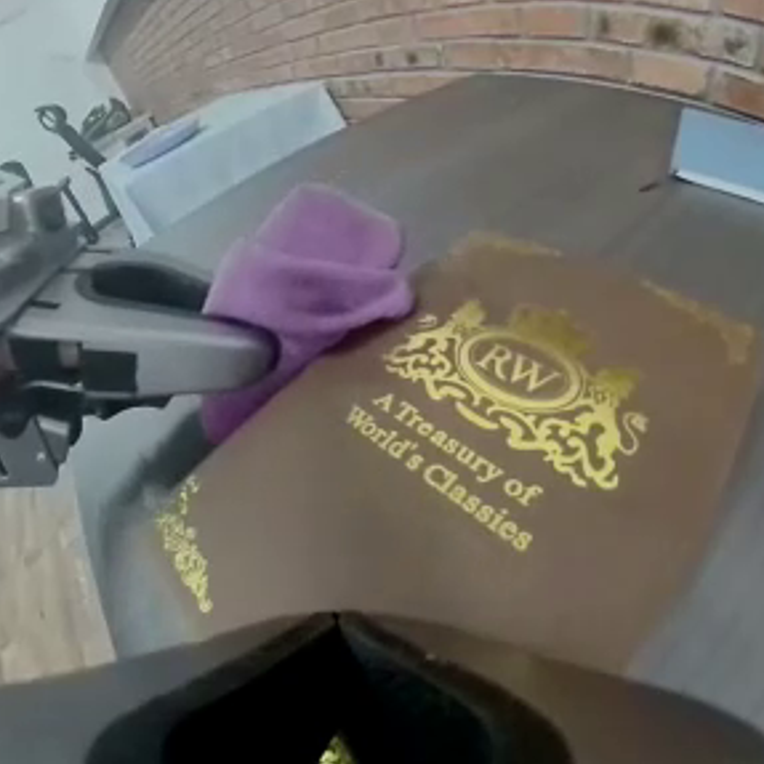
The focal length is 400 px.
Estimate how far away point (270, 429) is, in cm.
15.7
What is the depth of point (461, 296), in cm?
16.7
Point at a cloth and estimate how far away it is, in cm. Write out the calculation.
Location: (310, 283)
Edge pixels: (242, 243), (320, 358)
Apparent span = sqrt((320 - 242)**2 + (358 - 243)**2) = 139 px
Actual span ~ 5.7 cm
Depth = focal length * actual span / apparent span = 400 * 5.7 / 139 = 16.4 cm
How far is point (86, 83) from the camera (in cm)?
242.3
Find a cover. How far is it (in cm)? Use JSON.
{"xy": [488, 448], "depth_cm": 12.5}
